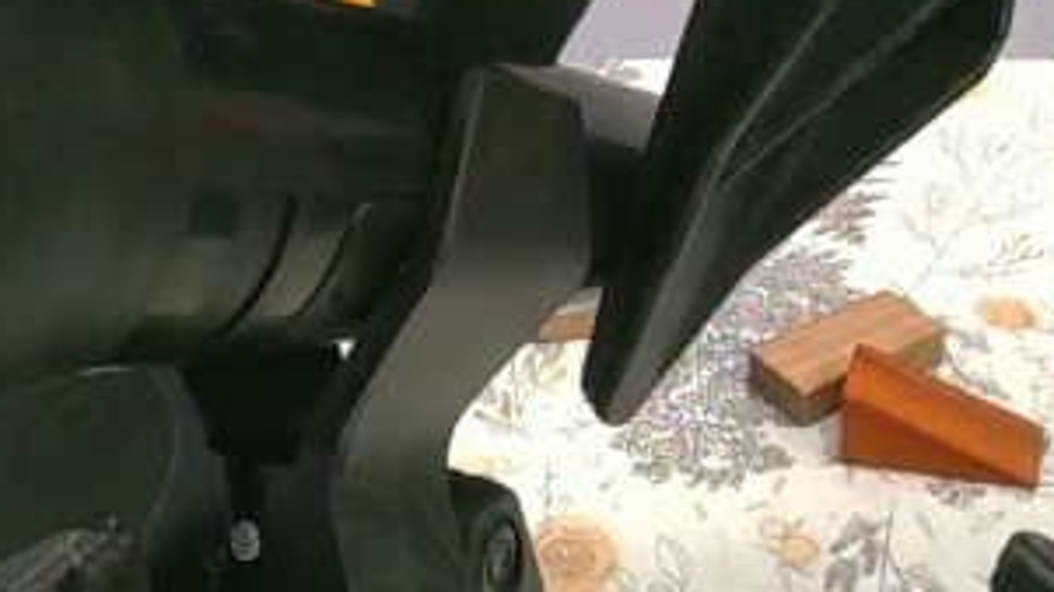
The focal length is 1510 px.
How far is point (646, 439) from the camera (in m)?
0.485
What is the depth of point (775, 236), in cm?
21.0
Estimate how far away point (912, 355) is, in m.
0.492
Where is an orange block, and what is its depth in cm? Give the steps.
Pixel: (922, 429)
Opposite edges: (845, 403), (1046, 433)
Span in pixels = √((1046 − 845)² + (433 − 403)²) = 203 px
True span ≈ 6.4 cm
Distance = focal length × true span / span in pixels = 1510 × 6.4 / 203 = 47.6 cm
